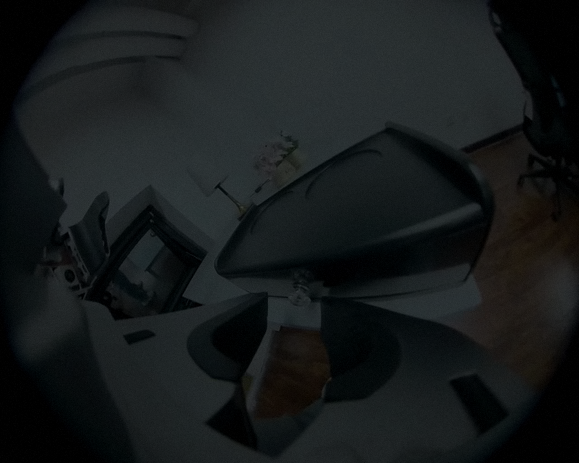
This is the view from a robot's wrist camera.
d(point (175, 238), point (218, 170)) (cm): 76.7
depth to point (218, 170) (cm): 55.9
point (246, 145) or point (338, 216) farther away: point (246, 145)
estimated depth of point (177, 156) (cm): 79.0
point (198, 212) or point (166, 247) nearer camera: point (198, 212)
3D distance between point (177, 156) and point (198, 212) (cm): 49.3
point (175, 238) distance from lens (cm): 89.4
